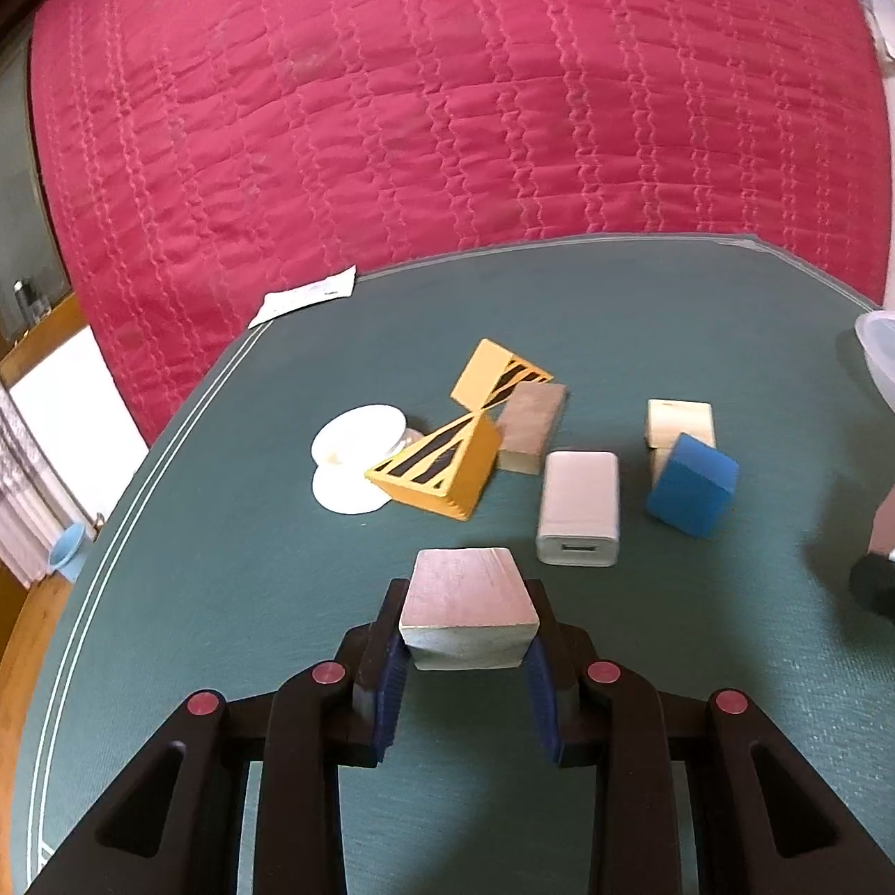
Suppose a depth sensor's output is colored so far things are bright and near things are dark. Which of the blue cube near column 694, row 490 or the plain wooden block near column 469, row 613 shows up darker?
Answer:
the plain wooden block
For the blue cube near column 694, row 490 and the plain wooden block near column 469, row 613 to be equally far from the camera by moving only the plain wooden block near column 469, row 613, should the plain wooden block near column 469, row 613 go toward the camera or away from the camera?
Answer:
away from the camera
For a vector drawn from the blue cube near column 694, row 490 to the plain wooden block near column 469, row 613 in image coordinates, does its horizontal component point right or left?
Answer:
left
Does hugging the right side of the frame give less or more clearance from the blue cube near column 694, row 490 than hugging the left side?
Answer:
less
